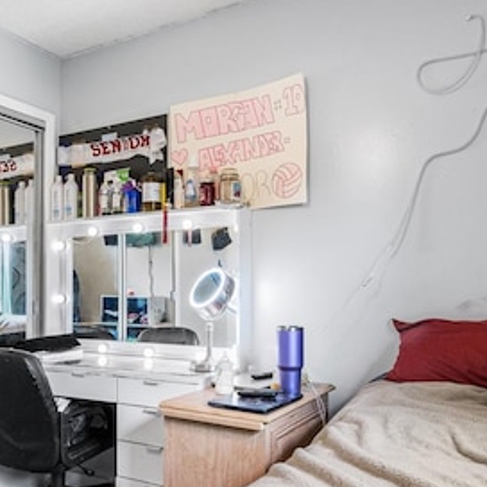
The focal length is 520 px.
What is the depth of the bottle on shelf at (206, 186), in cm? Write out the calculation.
Edges: (207, 171), (207, 206)
Actual size ~ 17.8 cm
Apparent size = 206 - 171 = 35 px
Distance = focal length * actual size / apparent size = 520 * 17.8 / 35 = 264.5 cm
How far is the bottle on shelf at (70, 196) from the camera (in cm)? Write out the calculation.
Edges: (70, 173), (70, 220)
Actual size ~ 28.4 cm
Apparent size = 220 - 173 = 47 px
Distance = focal length * actual size / apparent size = 520 * 28.4 / 47 = 314.2 cm
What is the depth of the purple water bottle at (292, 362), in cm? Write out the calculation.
Edges: (290, 325), (290, 399)
Actual size ~ 29.1 cm
Apparent size = 399 - 325 = 74 px
Distance = focal length * actual size / apparent size = 520 * 29.1 / 74 = 204.5 cm
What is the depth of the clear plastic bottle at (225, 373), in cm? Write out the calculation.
Edges: (224, 353), (224, 395)
Actual size ~ 17.6 cm
Apparent size = 395 - 353 = 42 px
Distance = focal length * actual size / apparent size = 520 * 17.6 / 42 = 217.9 cm
